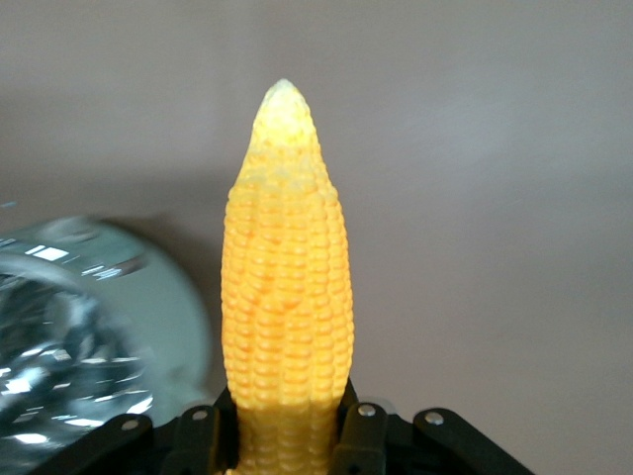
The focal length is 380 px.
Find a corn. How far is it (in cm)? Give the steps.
Pixel: (287, 286)
Edges: (222, 277), (349, 277)
Size in the image = 349 − 222 = 127 px
Actual size ≈ 4.0 cm
Depth = focal length × actual size ÷ size in the image = 380 × 4.0 ÷ 127 = 12.0 cm
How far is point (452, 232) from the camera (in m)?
0.383
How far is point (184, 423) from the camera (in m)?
0.111
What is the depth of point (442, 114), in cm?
36.1
